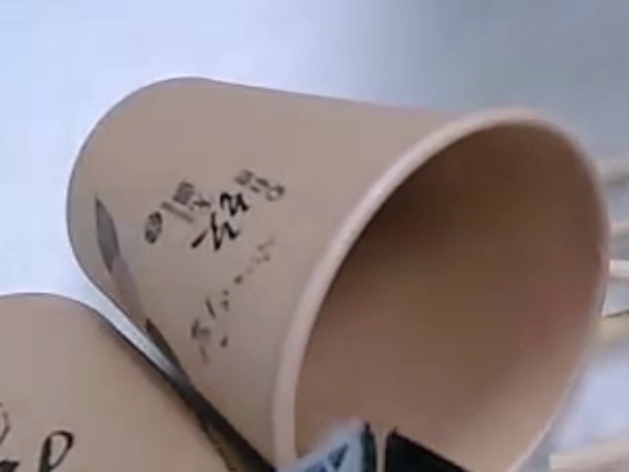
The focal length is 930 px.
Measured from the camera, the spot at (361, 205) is 11.6 centimetres away.
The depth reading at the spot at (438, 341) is 18.3 centimetres.
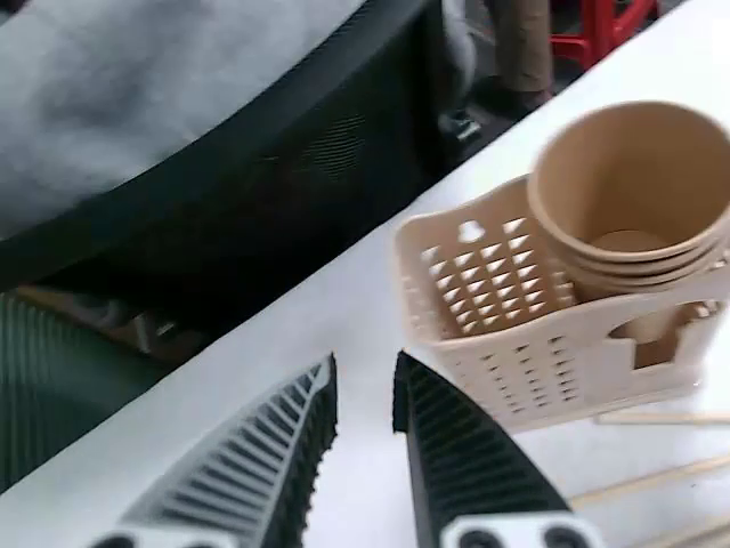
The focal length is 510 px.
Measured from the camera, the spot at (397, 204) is 63.3 centimetres away.
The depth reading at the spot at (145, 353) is 121.4 centimetres.
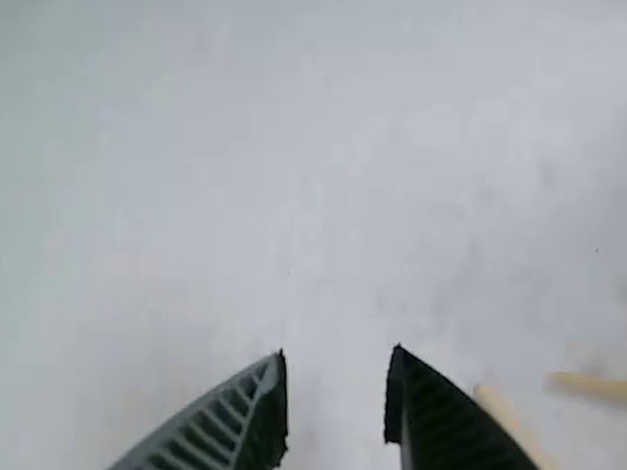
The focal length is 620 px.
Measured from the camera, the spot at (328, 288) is 24.0 centimetres away.
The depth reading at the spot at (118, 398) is 24.1 centimetres.
